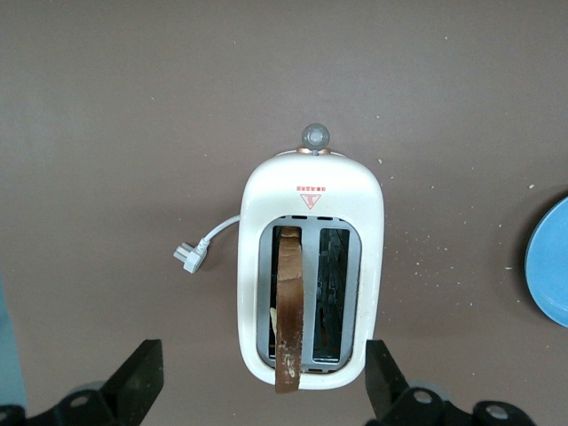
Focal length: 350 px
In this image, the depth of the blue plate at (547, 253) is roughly 44.1 centimetres.
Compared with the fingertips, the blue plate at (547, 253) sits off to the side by 34.7 centimetres right.
